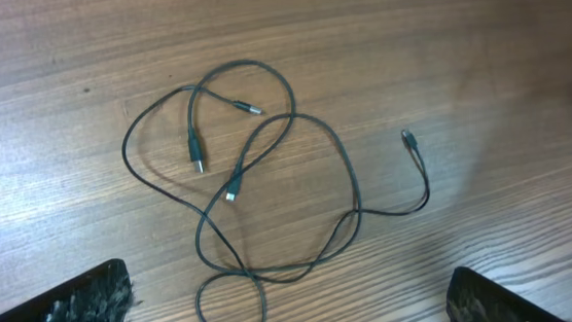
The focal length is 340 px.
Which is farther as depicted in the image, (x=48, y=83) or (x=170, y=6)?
(x=170, y=6)

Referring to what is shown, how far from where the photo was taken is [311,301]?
389mm

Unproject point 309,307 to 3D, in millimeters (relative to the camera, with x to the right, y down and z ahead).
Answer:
(27, 171, 388)

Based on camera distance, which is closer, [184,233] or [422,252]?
[184,233]

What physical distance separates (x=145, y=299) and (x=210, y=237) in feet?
0.301

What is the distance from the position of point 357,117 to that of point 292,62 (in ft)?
0.347

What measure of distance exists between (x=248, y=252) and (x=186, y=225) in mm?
75

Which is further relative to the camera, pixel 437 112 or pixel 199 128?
pixel 437 112

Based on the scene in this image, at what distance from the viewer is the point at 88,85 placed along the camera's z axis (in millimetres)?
360

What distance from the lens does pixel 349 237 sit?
1.327 ft

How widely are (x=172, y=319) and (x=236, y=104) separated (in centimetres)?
24.5

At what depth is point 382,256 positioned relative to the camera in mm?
411

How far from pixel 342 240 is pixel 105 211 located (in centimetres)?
26.6

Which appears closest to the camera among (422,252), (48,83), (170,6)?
(48,83)

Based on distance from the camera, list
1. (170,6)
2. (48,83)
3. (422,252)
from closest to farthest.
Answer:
(48,83)
(170,6)
(422,252)

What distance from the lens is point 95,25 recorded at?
14.43 inches

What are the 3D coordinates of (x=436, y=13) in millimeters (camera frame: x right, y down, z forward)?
(209, -204, 455)

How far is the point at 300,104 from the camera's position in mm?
406

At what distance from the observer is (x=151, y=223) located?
1.187 feet

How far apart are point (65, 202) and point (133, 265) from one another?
3.76 inches

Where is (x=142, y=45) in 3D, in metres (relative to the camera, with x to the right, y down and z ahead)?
(-0.160, -0.129, 0.375)

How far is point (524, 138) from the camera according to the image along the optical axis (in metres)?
0.468

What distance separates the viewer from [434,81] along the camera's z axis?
44.5 cm
